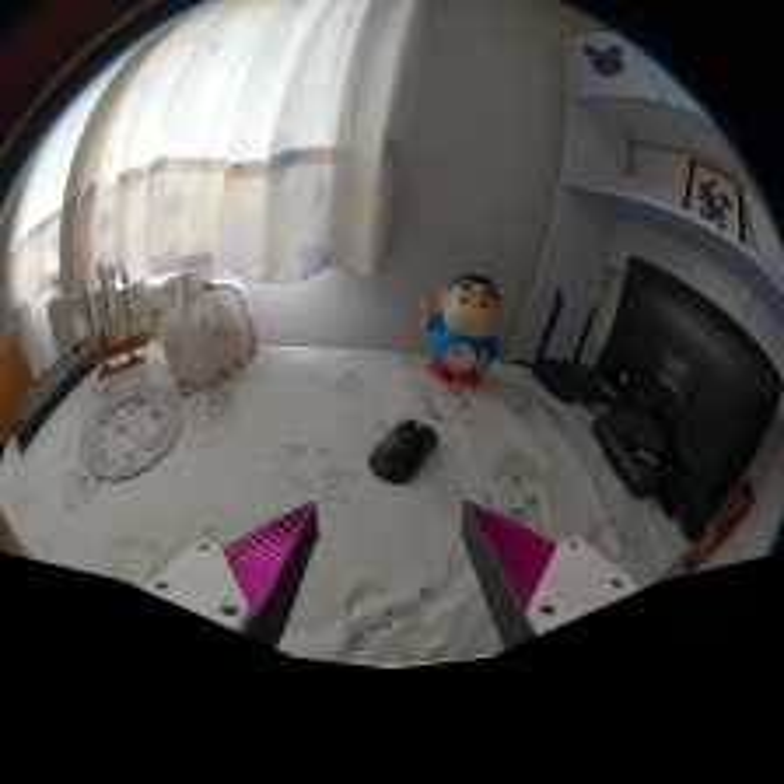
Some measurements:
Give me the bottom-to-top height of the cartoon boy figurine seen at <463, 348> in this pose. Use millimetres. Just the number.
209

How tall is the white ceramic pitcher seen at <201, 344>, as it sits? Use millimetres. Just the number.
162

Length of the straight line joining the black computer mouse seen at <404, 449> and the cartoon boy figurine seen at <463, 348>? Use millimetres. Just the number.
250

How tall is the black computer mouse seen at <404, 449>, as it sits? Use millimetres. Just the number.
29

